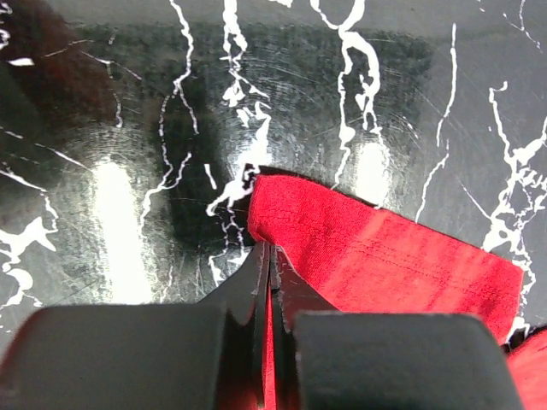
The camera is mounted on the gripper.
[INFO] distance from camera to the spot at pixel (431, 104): 0.156 m
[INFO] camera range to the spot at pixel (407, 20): 0.140 m
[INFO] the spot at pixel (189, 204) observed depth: 0.141 m
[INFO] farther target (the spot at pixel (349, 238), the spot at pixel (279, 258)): the spot at pixel (349, 238)
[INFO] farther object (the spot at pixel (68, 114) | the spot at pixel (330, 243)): the spot at pixel (330, 243)
